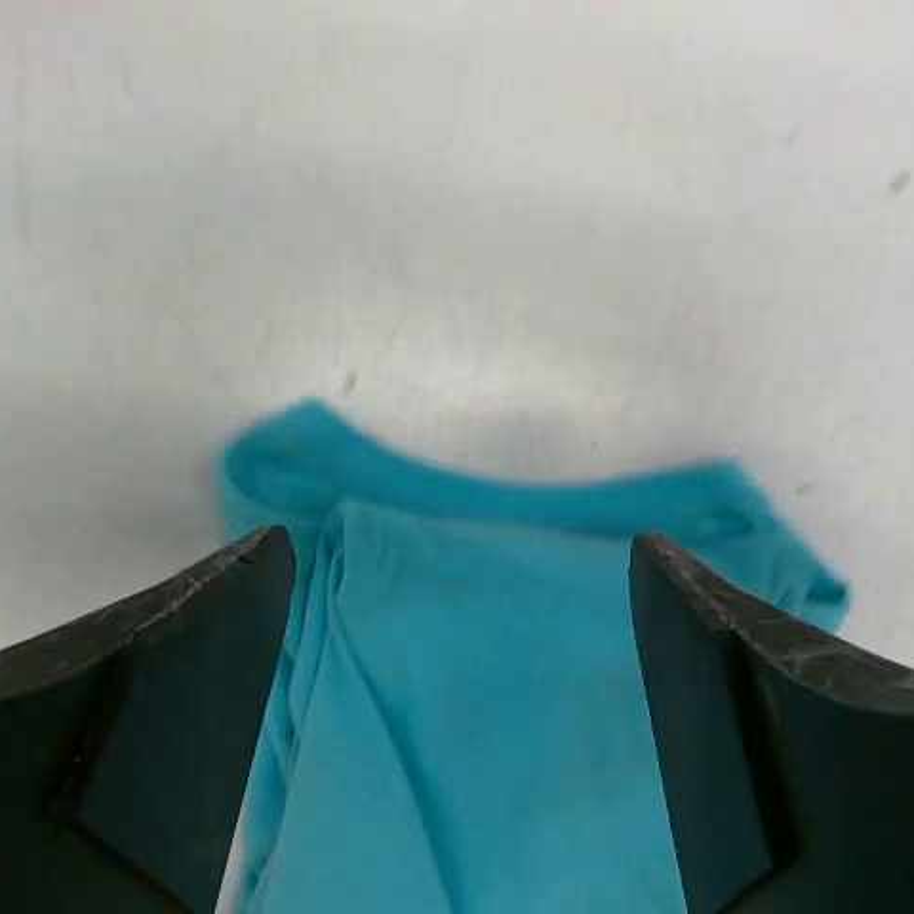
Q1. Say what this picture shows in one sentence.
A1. The picture shows a folded blue cloth on a light surface, with two dark gripper fingers above it.

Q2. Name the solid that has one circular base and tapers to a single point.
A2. That solid is a cone.

Q3. gap between jaw tips and the teal cloth at (482, 724)?
A3. 5.2 in

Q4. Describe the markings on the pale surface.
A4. It has faint streaks and a few small dark specks.

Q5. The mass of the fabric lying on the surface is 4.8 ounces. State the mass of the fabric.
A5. 4.8 ounces

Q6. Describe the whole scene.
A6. A piece of turquoise-blue fabric with folds along its edges lies on a pale, whitish surface. Two dark gripper fingers reach in from the lower left and lower right, over the fabric. The rest of the surface is bare apart from a few small marks.

